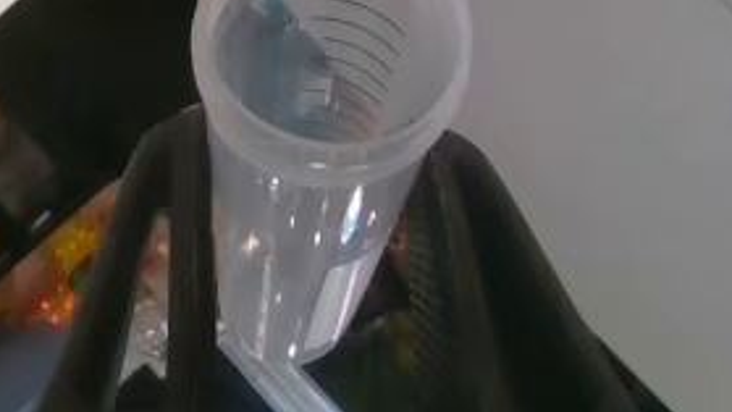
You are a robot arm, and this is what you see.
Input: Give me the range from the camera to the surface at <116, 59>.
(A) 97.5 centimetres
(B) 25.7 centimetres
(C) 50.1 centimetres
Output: A
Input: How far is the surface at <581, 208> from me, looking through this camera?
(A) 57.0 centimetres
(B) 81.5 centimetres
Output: A
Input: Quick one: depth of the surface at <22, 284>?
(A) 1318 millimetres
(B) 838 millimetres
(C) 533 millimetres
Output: B
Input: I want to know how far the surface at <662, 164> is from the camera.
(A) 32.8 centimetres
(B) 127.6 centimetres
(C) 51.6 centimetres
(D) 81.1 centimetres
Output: C
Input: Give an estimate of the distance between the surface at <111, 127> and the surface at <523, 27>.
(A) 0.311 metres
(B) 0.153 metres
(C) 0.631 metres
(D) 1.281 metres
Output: C
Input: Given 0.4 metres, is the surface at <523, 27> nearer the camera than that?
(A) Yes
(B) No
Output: B
